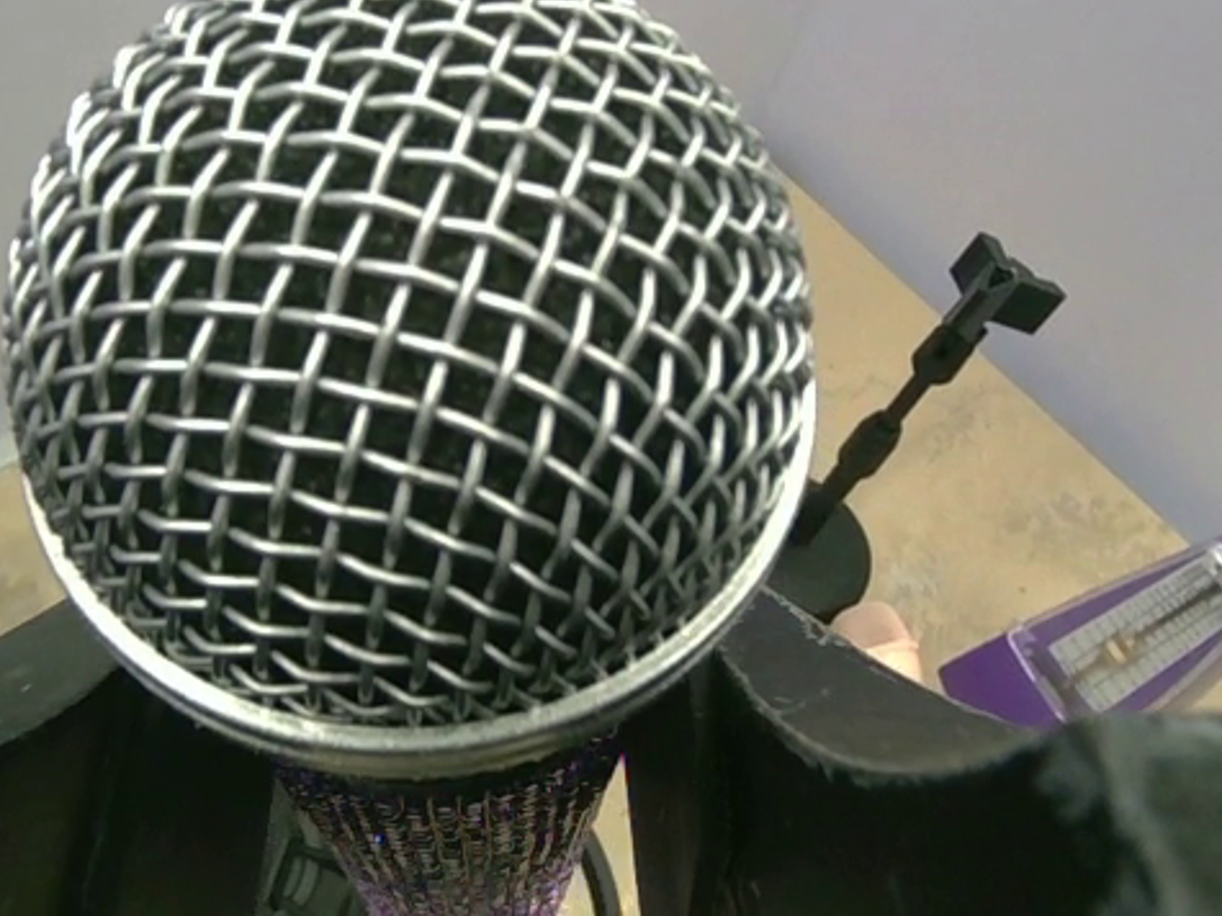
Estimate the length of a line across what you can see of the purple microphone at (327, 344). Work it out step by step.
Physical size ≈ 6.0 cm
Endpoints: (42, 163), (739, 606)
Apparent size = sqrt((739 - 42)^2 + (606 - 163)^2) = 826 px
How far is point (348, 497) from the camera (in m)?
0.069
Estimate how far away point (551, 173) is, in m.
0.073
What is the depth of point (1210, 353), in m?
0.775
